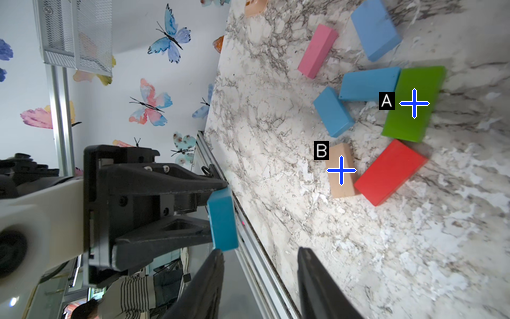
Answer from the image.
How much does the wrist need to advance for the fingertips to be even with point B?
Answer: approx. 124 millimetres
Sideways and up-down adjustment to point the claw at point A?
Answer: right 140 millimetres / up 57 millimetres
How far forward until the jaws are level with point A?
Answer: approx. 102 millimetres
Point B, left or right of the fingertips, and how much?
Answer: right 100 millimetres
